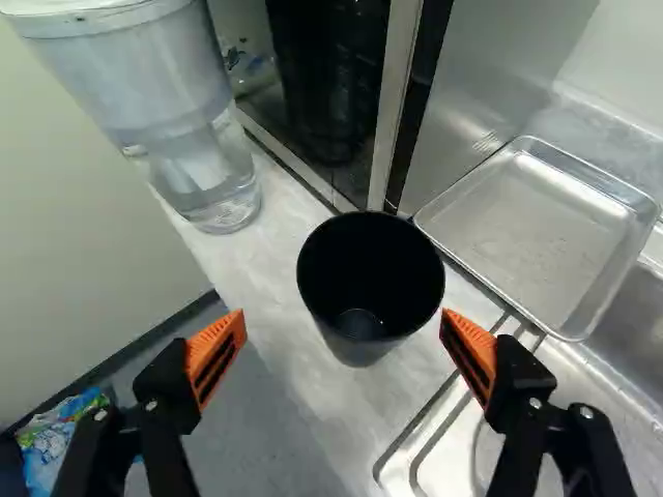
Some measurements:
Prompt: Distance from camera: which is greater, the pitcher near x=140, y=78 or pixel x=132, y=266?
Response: Pixel x=132, y=266.

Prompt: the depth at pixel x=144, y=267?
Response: Approximately 33.5 inches.

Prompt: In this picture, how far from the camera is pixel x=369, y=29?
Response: Approximately 6.2 inches.

